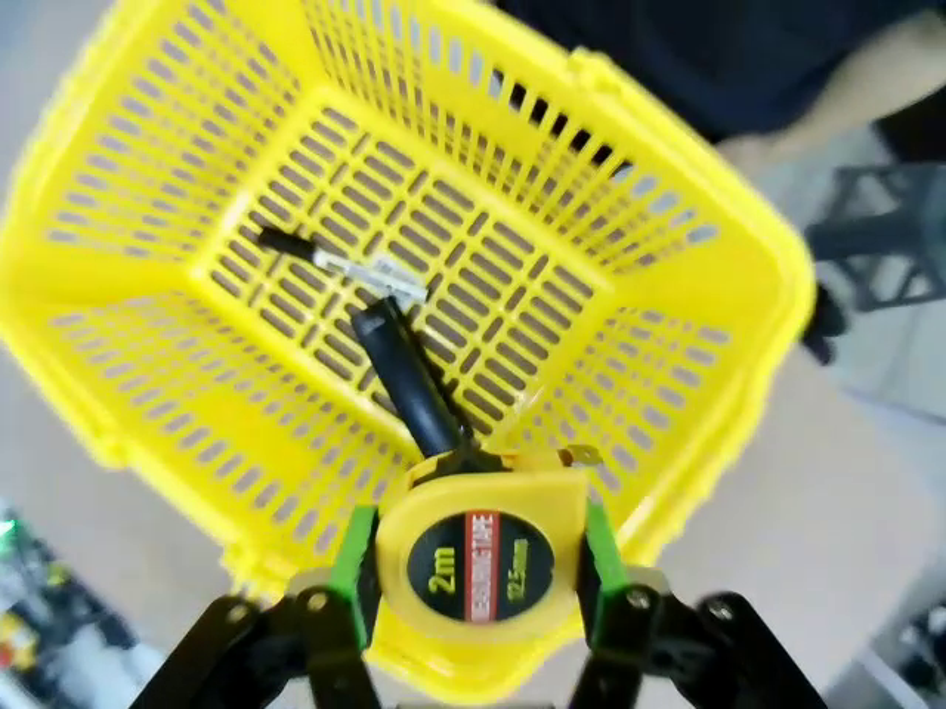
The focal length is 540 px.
From the image, the width of the round yellow plastic tape measure is estimated at 0.05 metres.
